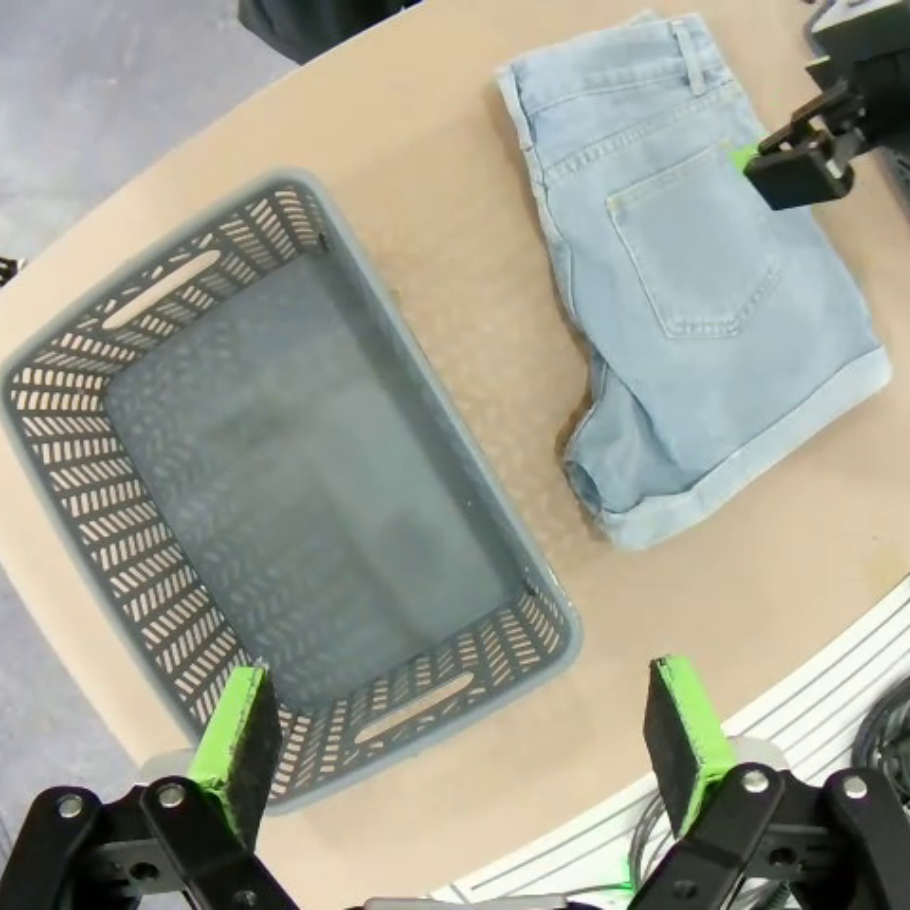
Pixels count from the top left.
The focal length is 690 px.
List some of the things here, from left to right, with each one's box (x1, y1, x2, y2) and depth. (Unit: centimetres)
1. gray plastic basket: [2, 173, 580, 808], 45.7 cm
2. blue denim shorts: [499, 15, 891, 548], 44.9 cm
3. coiled black cable: [628, 792, 667, 887], 62.8 cm

